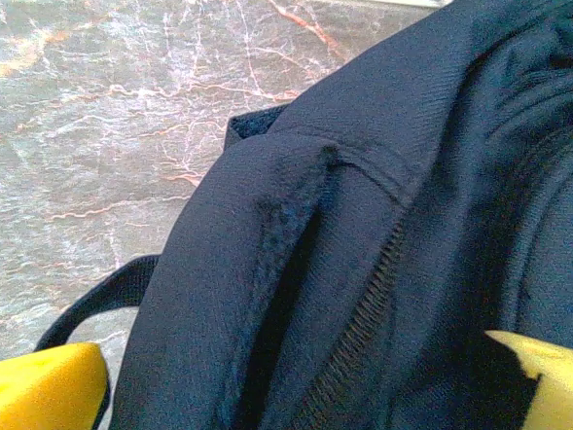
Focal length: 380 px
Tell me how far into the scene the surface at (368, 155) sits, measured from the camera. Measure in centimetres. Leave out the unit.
7.7
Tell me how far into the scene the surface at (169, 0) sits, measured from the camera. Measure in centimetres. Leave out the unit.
18.6
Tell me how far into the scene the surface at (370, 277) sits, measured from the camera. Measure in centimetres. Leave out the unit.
7.0
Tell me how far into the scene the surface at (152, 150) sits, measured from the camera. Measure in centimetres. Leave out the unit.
17.6
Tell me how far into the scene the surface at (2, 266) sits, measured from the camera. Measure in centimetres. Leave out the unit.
16.8
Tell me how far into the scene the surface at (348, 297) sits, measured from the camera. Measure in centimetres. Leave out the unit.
7.0
